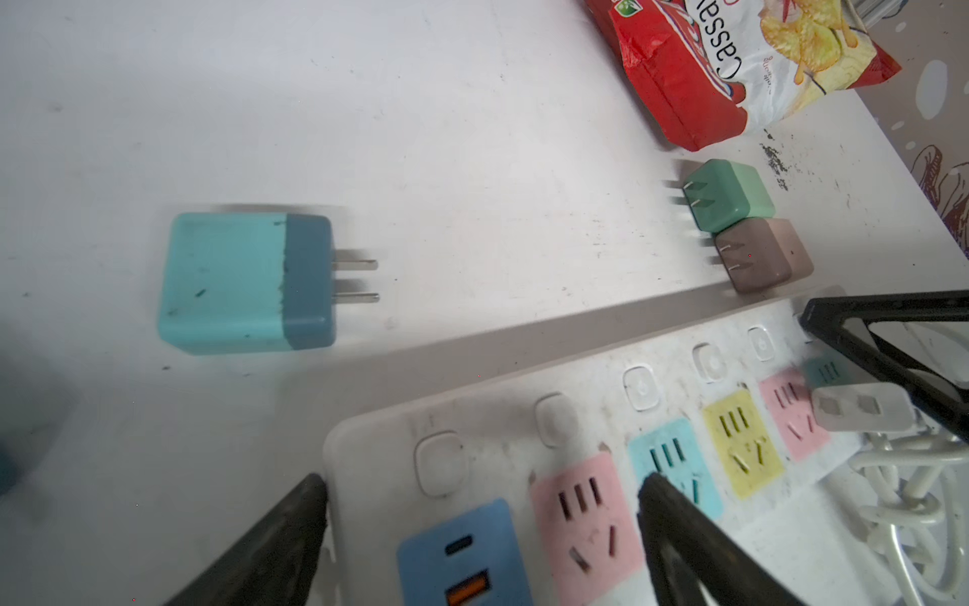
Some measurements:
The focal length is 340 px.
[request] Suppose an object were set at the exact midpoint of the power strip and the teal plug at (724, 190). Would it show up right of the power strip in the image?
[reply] Yes
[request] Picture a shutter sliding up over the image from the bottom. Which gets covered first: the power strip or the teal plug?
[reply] The power strip
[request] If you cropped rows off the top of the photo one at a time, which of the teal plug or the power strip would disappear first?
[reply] The teal plug
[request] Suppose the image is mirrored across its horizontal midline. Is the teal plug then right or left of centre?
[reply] Right
